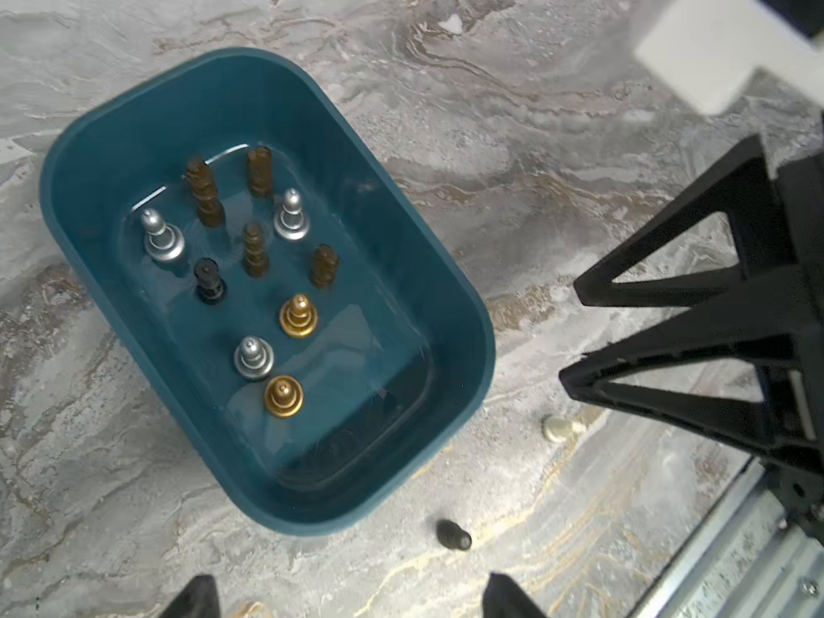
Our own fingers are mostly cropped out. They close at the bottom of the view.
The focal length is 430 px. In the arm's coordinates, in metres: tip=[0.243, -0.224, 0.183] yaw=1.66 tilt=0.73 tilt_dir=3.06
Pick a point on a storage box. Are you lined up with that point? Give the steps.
Storage box: pixel (349, 515)
Going straight down, the gripper lands at: (320, 536)
Gap right in the image ≈ 0.014 m
Gap up in the image ≈ 0.009 m
Image right, in the arm's axes = (cos(yaw), sin(yaw)) = (cos(1.66), sin(1.66)) = (-0.089, 0.996)
Image up, in the arm's axes = (-sin(yaw), cos(yaw)) = (-0.996, -0.089)
Move = gap right · image right + gap up · image up = 0.014 · (-0.089, 0.996) + 0.009 · (-0.996, -0.089) = (-0.010, 0.013) m
Goal = tip + move = (0.243, -0.224) + (-0.010, 0.013) = (0.233, -0.211) m
Length of the move = √((-0.010)² + 0.013²) = 0.016 m
Lined up (within 0.02 m)? 0.016 < 0.02, so yes
